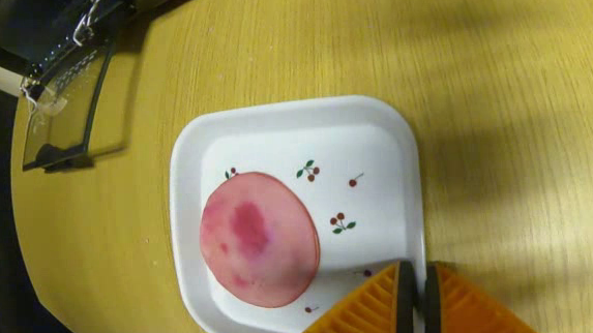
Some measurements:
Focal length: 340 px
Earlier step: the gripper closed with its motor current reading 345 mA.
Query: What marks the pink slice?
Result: It has darker pink-red blotches on its surface.
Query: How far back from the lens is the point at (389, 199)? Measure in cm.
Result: 16.1 cm.
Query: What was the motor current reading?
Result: The motor current reading was 345 mA.
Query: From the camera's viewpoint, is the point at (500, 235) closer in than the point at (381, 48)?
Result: Yes.
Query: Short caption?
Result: Pink round slice on a white tray
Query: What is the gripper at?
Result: The rim of the white tray
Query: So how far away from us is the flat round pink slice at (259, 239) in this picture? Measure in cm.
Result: 19.2 cm.
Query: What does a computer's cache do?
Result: It keeps frequently used data close at hand so it can be fetched faster.
